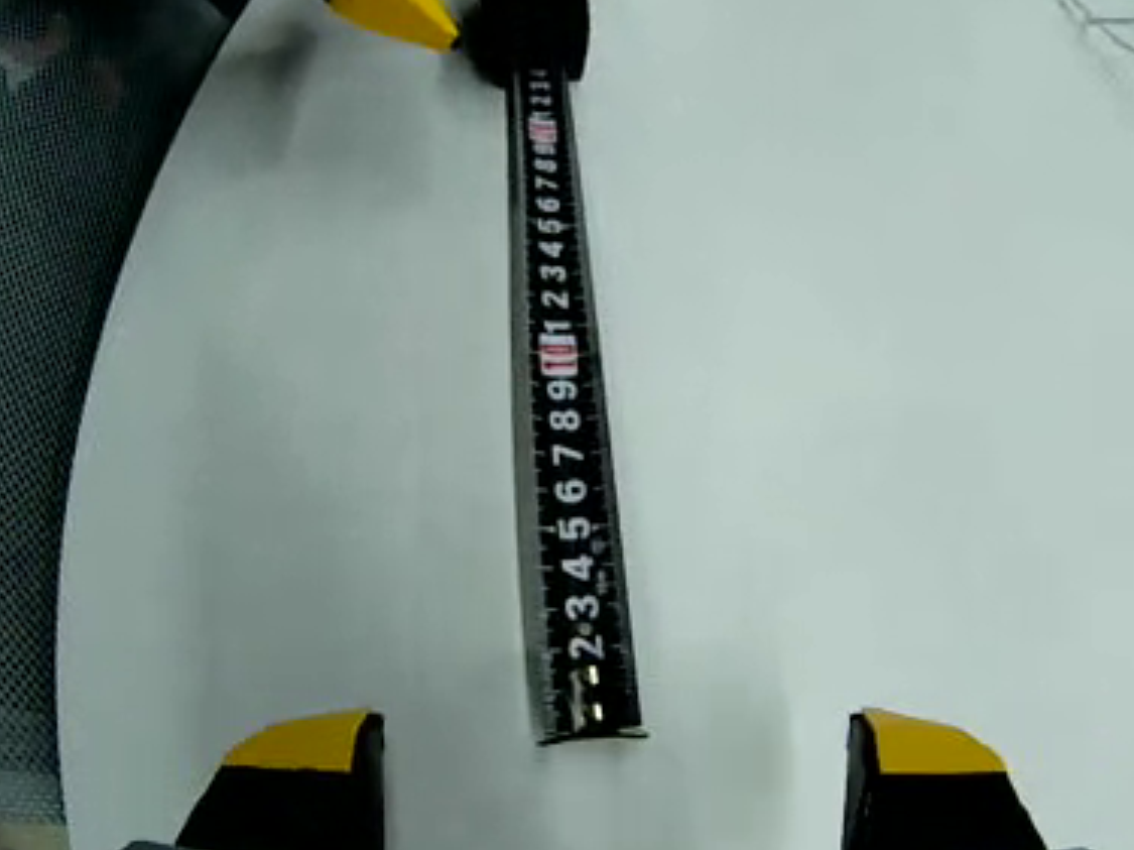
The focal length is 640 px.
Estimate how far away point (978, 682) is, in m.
0.150
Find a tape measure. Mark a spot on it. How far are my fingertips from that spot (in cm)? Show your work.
Where the fingertips would meet: pixel (633, 692), depth ≈ 12.5 cm
Tape measure: pixel (563, 470), depth ≈ 16.9 cm
Forward = object depth − fingertip depth = 16.9 − 12.5 = 4.4 cm
Right of the fingertips ≈ -1.7 cm
Down from the fingertips ≈ -4.3 cm
Distance = √(forward² + right² + down²) = √(4.4² + (-1.7)² + (-4.3)²) = 6.4 cm
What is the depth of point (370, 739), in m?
0.086
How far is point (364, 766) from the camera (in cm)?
7.9
